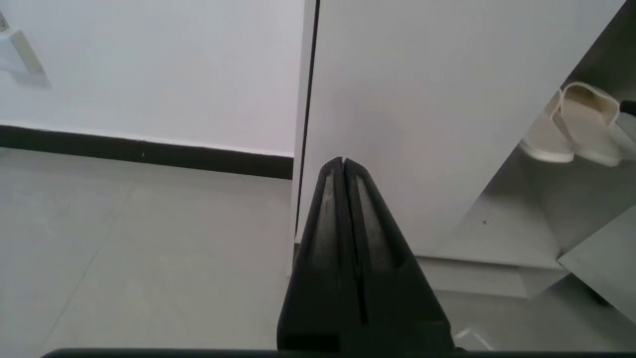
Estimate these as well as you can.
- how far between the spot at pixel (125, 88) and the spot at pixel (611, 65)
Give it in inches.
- 28.9in
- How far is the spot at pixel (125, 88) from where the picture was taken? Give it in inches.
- 21.7in
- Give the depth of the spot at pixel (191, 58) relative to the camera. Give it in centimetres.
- 50.8cm
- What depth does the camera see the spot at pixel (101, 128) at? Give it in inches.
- 24.1in
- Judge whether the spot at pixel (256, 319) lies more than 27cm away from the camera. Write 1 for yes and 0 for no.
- 1
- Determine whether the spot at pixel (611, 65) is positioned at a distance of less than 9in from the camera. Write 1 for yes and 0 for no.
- 0
